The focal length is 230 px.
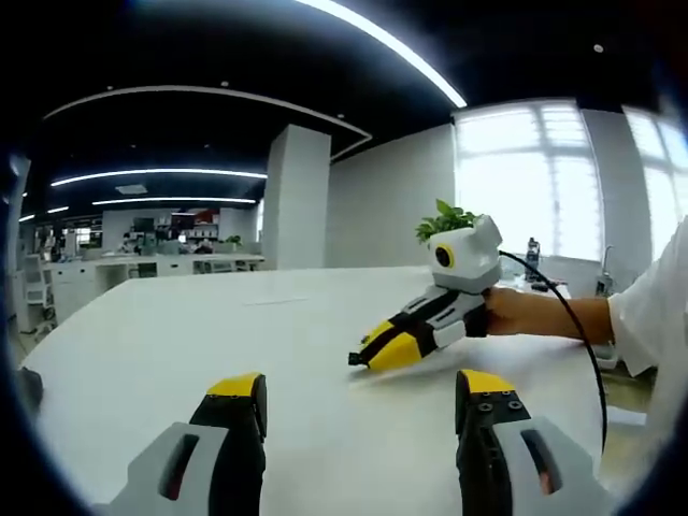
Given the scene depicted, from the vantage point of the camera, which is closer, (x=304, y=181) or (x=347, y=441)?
(x=347, y=441)

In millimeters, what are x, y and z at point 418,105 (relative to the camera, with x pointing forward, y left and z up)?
(2213, -811, 2055)

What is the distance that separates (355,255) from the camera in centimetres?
353.5

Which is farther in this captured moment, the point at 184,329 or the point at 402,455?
the point at 184,329

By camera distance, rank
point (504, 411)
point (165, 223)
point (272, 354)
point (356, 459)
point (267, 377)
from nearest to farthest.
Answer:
point (504, 411)
point (356, 459)
point (267, 377)
point (272, 354)
point (165, 223)

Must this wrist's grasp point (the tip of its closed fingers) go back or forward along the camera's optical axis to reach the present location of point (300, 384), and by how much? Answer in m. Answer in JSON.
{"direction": "forward", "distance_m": 0.063}

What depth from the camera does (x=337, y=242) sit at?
3.858 m

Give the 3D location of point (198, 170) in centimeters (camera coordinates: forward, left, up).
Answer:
(341.6, 307.6, 198.6)

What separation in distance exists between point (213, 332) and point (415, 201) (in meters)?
2.790

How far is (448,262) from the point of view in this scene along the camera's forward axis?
9.19 inches

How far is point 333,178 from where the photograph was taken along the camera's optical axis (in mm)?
3899

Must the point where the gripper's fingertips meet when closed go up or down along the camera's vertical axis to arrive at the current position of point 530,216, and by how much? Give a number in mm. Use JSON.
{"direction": "up", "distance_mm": 601}

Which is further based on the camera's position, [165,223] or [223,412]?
[165,223]

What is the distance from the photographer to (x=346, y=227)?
12.042 feet

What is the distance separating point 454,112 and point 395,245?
6.518ft

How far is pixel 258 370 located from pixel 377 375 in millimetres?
121

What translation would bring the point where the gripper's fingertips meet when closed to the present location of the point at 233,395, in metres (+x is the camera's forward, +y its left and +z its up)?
(-0.047, 0.049, -0.003)

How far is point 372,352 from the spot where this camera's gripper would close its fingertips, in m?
0.109

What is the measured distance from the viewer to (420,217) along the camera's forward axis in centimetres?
266.3

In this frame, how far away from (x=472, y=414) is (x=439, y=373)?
0.161 metres

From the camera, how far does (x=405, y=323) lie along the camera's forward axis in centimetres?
24.2

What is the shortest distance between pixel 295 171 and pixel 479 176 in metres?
2.434

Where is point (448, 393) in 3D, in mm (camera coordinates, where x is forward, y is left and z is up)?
(173, -87, -112)

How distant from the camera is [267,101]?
203.2 cm

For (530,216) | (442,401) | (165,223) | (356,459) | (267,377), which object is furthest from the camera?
(165,223)

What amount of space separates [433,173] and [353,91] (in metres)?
1.399

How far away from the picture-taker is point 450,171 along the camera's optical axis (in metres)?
2.317
